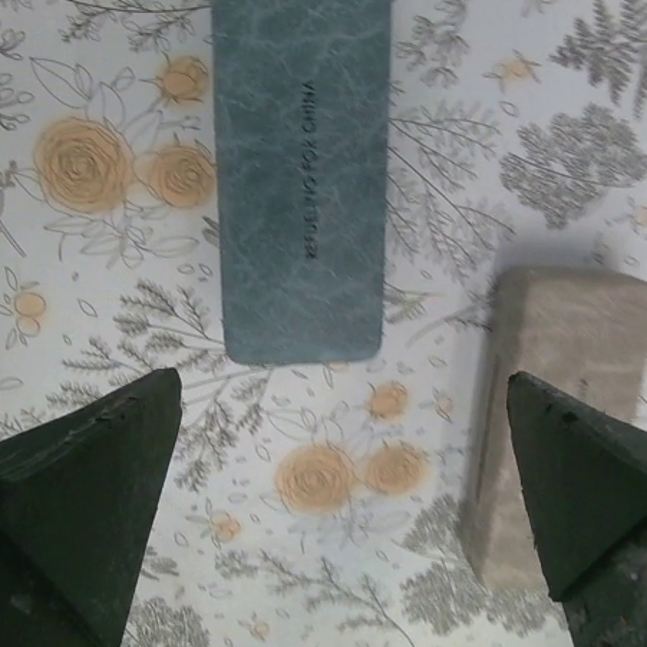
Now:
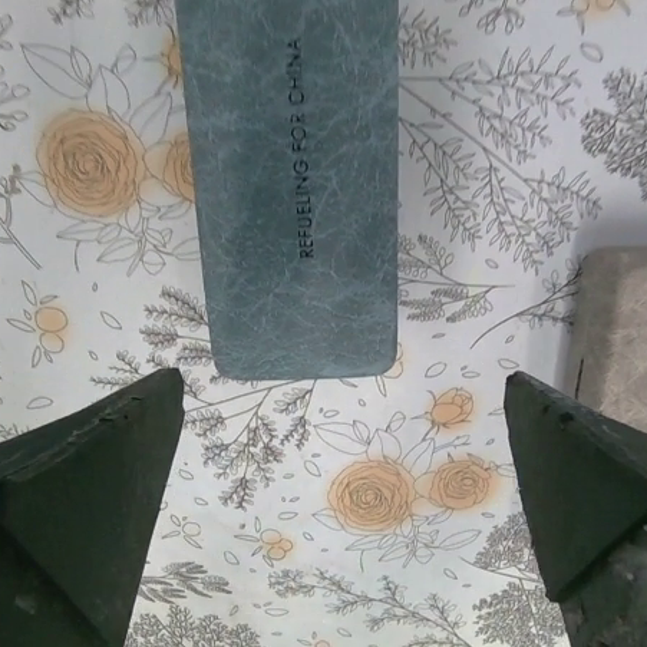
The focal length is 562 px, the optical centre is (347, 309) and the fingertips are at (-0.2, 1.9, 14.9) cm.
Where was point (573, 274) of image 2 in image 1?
[492, 287]
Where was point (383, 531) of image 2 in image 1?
[324, 513]
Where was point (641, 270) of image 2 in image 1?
[545, 281]
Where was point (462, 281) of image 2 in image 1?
[401, 288]
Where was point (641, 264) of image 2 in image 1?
[545, 277]
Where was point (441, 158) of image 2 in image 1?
[388, 183]
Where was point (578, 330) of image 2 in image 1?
[496, 334]
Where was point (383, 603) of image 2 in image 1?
[320, 584]
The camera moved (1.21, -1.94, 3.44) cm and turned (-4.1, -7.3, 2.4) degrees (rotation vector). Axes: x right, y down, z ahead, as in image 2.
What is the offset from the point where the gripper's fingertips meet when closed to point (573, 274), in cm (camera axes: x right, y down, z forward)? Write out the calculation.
In image 1: (492, 287)
Lens distortion: small
Corrected for the turn = (492, 287) rotated by (4.1, 7.3, -2.4) degrees = (571, 237)
Parallax in y = 237 - 274 = -37 px
Pixels from centre = 237 - 309 = -72 px
Depth = (focal length · move down - pixels from centre · move ahead) / parallax = (562 · (-1.94) - (-72) · 3.44) / (-37) = (-1090.28 - (-247.68)) / (-37) = -842.6 / (-37) = 22.8 cm
Right of the camera = (x - centre x) · depth / focal length = (573 - 347) · 22.8 / 562 = 9.2 cm
Down from the camera = (y - centre y) · depth / focal length = (274 - 309) · 22.8 / 562 = -1.4 cm
Offset = (right, down, depth) - fingertips = (9.2, -1.4, 22.8) - (-0.2, 1.9, 14.9) = (9.4, -3.3, 7.9) cm
Between the fingers? no
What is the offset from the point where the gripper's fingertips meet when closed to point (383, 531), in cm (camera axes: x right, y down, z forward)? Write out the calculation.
In image 1: (324, 513)
Lens distortion: small
Corrected for the turn = (324, 513) rotated by (4.1, 7.3, -2.4) degrees = (403, 468)
Parallax in y = 468 - 531 = -63 px
Pixels from centre = 468 - 309 = 159 px
Depth = (focal length · move down - pixels from centre · move ahead) / parallax = (562 · (-1.94) - 159 · 3.44) / (-63) = (-1090.28 - 546.96) / (-63) = -1637.24 / (-63) = 26.0 cm
Right of the camera = (x - centre x) · depth / focal length = (383 - 347) · 26.0 / 562 = 1.7 cm
Down from the camera = (y - centre y) · depth / focal length = (531 - 309) · 26.0 / 562 = 10.3 cm
Offset = (right, down, depth) - fingertips = (1.7, 10.3, 26.0) - (-0.2, 1.9, 14.9) = (1.9, 8.4, 11.1) cm
Between the fingers? no
